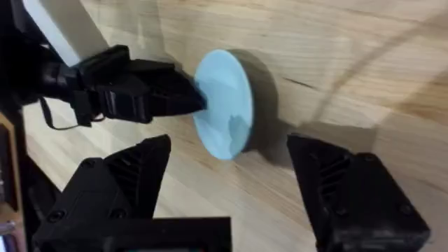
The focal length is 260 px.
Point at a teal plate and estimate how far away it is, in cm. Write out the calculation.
Position in the image: (225, 121)
Edges: (222, 159), (225, 50)
Apparent size = sqrt((225 - 222)^2 + (159 - 50)^2) = 109 px
True size ≈ 11.3 cm
Distance = focal length * true size / apparent size = 260 * 11.3 / 109 = 27.0 cm
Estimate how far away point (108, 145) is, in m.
0.480
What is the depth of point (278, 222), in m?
0.276
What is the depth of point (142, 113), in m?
0.264
